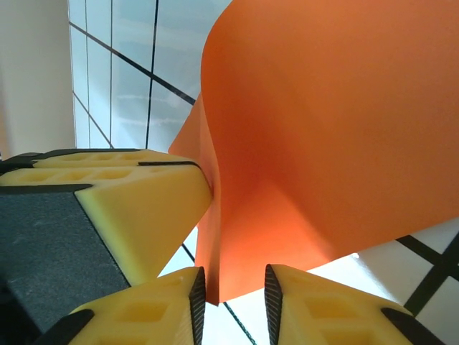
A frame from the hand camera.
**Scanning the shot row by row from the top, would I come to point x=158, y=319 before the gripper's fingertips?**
no

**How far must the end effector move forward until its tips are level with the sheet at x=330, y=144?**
approx. 23 mm

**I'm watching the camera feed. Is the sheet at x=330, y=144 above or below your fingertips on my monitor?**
above

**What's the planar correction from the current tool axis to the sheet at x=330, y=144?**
right 32 mm / up 39 mm

